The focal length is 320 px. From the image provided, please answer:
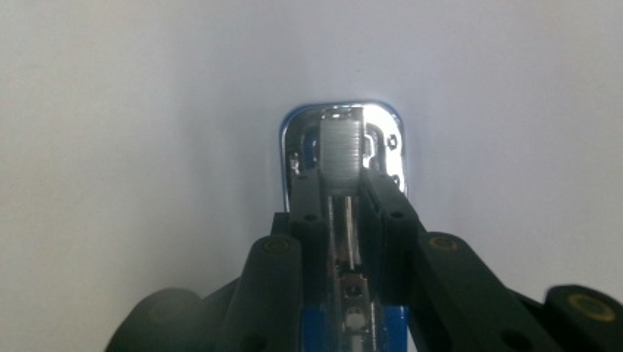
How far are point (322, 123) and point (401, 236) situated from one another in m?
0.04

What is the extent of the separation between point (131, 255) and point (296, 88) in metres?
0.12

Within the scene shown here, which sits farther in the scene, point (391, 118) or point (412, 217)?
point (391, 118)

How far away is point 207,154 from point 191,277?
6.2cm

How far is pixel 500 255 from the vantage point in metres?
0.15

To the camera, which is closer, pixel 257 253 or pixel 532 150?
pixel 257 253

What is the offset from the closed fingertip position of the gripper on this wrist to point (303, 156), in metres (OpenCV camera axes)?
(-0.012, -0.017, 0.024)

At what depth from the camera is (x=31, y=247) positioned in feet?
0.53

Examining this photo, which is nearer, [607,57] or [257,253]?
[257,253]

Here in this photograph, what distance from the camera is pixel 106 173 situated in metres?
0.16

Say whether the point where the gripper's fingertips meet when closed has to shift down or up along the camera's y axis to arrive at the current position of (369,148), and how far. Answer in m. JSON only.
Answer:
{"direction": "up", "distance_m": 0.020}

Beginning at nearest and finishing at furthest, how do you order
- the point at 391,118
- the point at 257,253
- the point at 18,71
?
the point at 257,253 → the point at 391,118 → the point at 18,71

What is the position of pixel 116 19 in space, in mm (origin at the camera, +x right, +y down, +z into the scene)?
(-95, -77, 155)

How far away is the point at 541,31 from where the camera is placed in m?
0.14

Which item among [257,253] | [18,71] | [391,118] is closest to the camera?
[257,253]

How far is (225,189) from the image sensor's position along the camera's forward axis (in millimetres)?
155

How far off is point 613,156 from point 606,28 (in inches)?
2.23

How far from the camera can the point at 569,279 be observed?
145mm

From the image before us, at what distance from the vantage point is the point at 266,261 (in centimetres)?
6.6

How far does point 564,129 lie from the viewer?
0.470 ft

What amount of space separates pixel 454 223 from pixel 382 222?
88 mm

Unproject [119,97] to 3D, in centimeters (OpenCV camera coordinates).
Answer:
(-9.4, -3.9, 15.6)

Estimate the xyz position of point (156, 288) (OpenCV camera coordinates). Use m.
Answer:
(-0.077, 0.056, 0.159)

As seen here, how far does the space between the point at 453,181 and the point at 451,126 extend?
0.03 metres

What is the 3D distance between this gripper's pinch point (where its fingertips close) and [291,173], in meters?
0.03

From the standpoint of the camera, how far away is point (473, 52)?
145 millimetres

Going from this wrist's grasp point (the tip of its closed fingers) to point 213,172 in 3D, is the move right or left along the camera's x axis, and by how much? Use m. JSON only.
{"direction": "left", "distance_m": 0.056}
